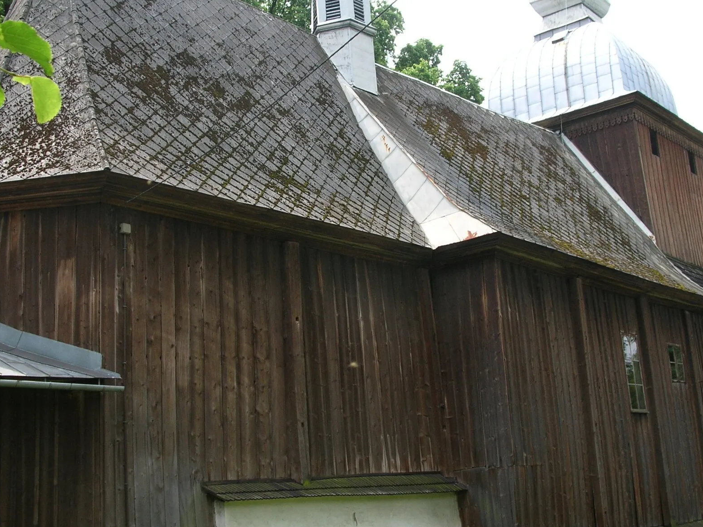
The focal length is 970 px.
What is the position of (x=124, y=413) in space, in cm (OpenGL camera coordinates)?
(-222, -147, -946)

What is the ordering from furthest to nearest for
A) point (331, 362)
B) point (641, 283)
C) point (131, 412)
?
point (641, 283) > point (331, 362) > point (131, 412)

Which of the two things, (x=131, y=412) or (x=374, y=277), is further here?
(x=374, y=277)

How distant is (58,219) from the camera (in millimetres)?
9991

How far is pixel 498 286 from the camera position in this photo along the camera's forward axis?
515 inches

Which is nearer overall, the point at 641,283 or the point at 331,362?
the point at 331,362

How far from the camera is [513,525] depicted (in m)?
12.3

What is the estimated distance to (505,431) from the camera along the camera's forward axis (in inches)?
498

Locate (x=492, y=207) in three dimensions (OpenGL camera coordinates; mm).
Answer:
(2116, 839, -14496)

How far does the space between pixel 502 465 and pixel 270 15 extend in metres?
8.03

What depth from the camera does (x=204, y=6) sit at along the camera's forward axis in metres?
14.0

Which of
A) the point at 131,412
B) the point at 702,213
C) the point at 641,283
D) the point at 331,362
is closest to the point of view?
the point at 131,412

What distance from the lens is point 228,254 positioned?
10901 mm

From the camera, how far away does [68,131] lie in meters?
10.2

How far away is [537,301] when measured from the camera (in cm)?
1390

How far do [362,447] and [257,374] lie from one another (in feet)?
6.04

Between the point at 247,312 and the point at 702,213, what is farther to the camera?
the point at 702,213

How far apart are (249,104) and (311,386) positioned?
396 cm

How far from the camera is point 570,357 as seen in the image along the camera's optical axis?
1430 centimetres

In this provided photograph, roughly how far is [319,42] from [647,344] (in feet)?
24.7

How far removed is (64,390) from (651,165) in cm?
1546

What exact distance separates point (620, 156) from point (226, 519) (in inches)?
549

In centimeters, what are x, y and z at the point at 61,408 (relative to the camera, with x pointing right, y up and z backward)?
(-281, -140, -934)
